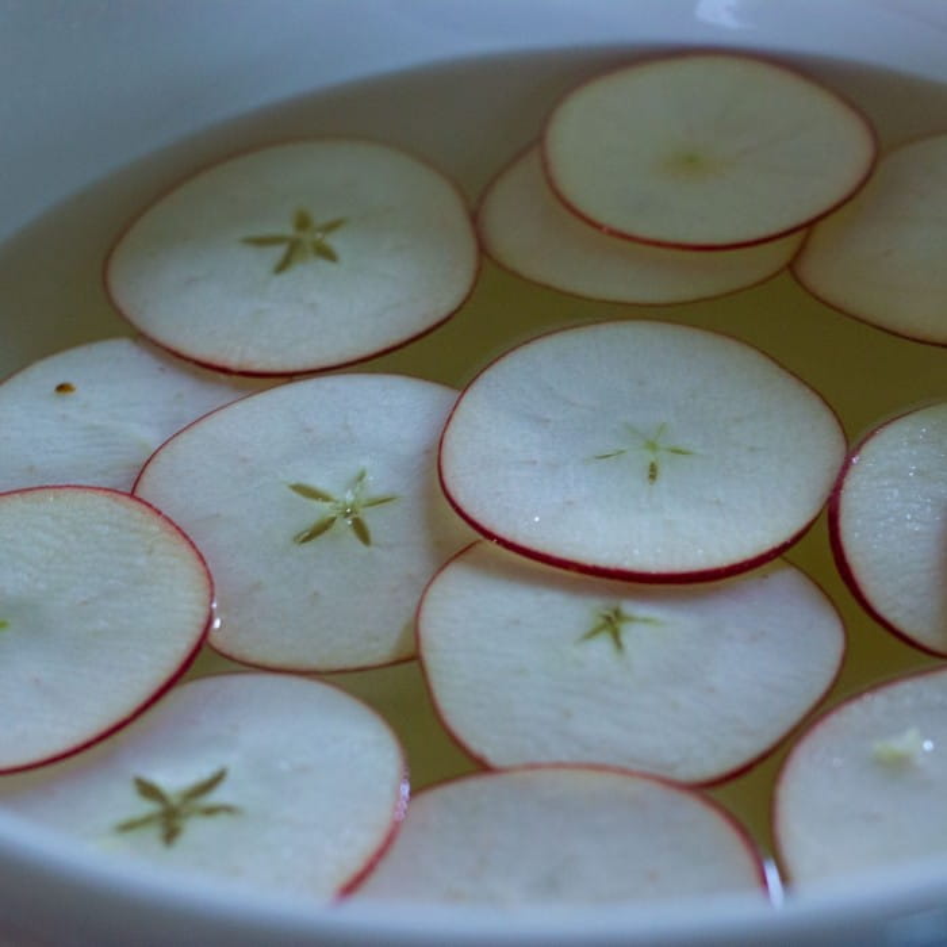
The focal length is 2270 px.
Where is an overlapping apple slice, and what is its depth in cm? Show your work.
Pixel: (563, 840)
Edges: (388, 848), (750, 844)
Span in the image = sqrt((750 - 388)^2 + (848 - 844)^2) = 362 px
True span ≈ 5.7 cm
Depth = focal length * true span / span in the image = 2270 * 5.7 / 362 = 35.7 cm
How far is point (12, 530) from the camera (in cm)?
41.6
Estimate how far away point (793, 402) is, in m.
0.427
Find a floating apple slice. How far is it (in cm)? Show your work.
Pixel: (621, 664)
Edges: (422, 656), (832, 673)
Span in the image = sqrt((832 - 422)^2 + (673 - 656)^2) = 410 px
True span ≈ 7.0 cm
Depth = focal length * true span / span in the image = 2270 * 7.0 / 410 = 38.8 cm
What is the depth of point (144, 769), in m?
0.377
